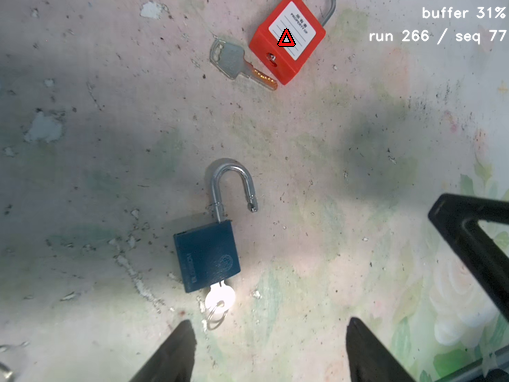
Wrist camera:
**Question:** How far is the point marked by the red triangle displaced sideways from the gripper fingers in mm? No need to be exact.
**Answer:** 16 millimetres right

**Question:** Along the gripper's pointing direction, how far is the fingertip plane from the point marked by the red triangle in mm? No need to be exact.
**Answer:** 135 millimetres

